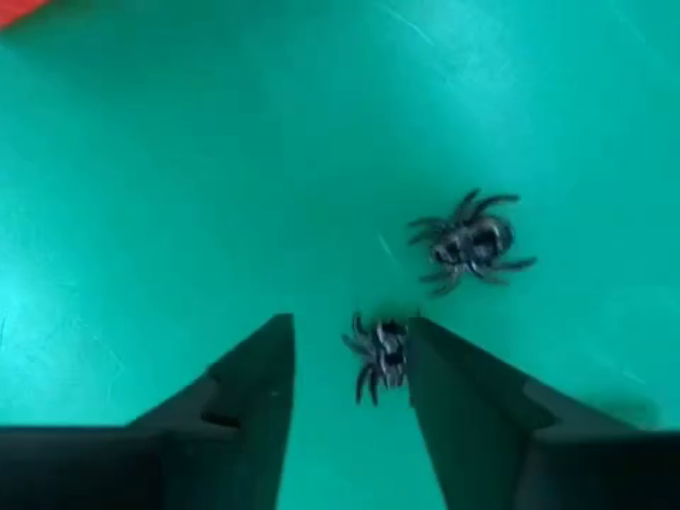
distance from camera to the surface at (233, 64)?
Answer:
about 12.6 centimetres
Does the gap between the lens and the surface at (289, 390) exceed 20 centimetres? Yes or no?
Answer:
no
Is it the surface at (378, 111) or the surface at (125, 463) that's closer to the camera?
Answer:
the surface at (125, 463)
